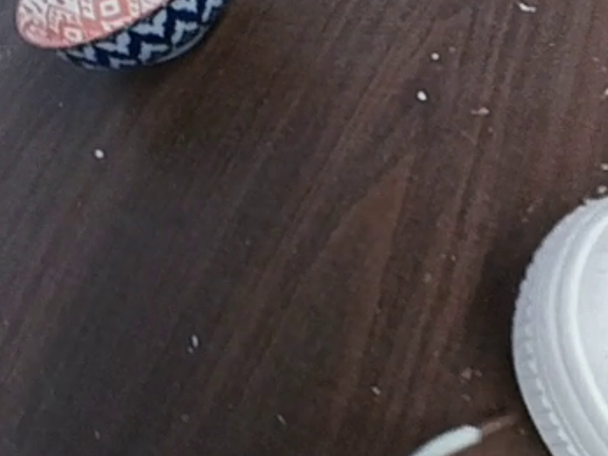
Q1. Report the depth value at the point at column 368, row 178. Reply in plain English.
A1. About 8.7 in.

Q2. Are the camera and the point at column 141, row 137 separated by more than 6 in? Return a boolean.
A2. true

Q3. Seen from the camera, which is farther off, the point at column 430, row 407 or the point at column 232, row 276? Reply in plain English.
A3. Looks like the point at column 232, row 276.

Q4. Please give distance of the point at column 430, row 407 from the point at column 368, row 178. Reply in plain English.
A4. Around 3.5 in, point to point.

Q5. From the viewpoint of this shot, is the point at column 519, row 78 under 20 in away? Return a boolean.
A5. true

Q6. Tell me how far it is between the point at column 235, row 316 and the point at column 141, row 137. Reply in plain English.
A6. 4.2 in or so.

